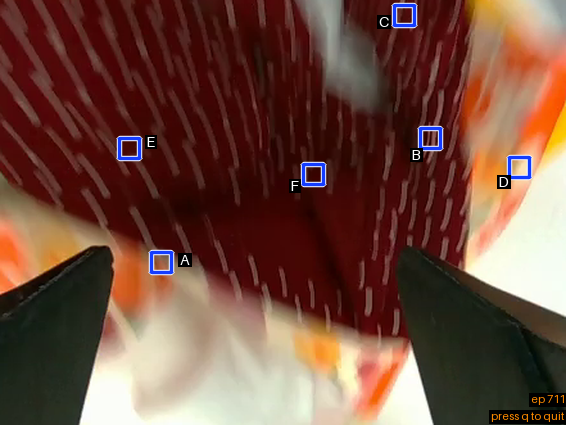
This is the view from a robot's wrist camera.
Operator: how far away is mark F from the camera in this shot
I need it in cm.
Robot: It's about 22.8 centimeters away.
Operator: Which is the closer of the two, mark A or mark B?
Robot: The closer one is mark A.
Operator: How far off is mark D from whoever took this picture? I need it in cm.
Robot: About 25.8 centimeters from the camera.
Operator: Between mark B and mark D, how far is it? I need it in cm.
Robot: Just about 5.1 centimeters.
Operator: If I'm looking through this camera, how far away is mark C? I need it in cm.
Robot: It's about 24.5 centimeters away.
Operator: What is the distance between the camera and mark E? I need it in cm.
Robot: Around 20.2 centimeters.
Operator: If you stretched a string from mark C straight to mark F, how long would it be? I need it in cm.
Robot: About 9.3 centimeters.
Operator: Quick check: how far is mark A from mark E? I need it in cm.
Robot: About 4.9 centimeters apart.
